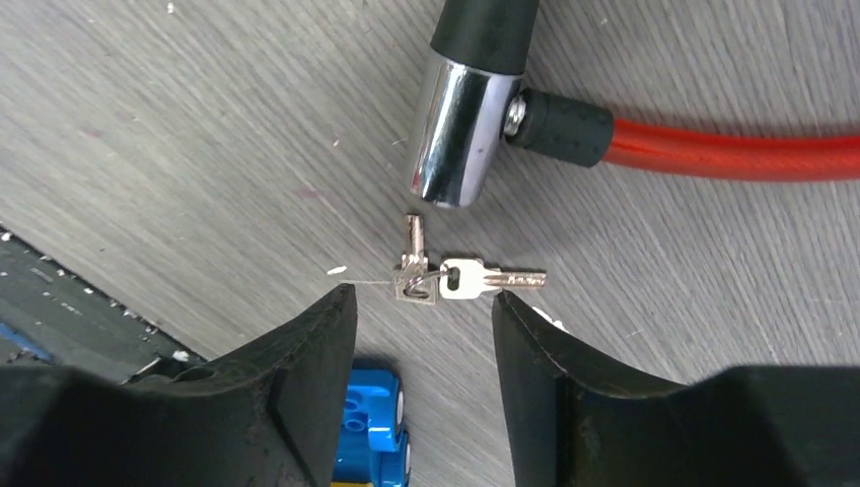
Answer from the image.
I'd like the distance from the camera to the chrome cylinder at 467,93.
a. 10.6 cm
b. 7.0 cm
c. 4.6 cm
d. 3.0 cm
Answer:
a
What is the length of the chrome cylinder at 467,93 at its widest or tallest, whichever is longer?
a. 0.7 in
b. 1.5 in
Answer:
b
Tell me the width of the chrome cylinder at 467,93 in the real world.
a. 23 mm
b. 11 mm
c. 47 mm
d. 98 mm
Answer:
a
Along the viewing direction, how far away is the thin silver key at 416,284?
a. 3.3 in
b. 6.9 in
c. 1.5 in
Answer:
b
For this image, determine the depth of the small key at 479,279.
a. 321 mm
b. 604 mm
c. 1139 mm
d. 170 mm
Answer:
d
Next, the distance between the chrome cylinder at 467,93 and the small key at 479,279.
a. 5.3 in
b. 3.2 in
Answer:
b
